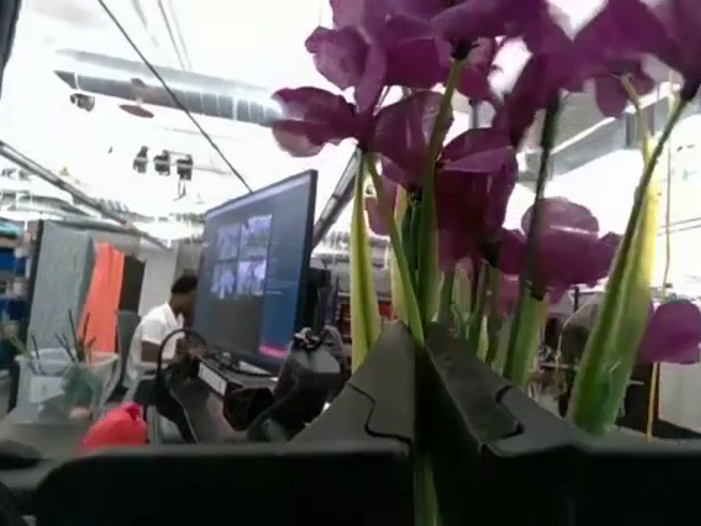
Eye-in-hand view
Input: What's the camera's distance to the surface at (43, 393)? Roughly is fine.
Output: 44 in
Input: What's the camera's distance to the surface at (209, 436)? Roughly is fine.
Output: 25 in
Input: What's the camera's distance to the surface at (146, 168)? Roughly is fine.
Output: 197 in
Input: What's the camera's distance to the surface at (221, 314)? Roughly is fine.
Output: 50 in
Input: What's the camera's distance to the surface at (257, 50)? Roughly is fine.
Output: 143 in
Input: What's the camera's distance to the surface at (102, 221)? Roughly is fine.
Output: 194 in
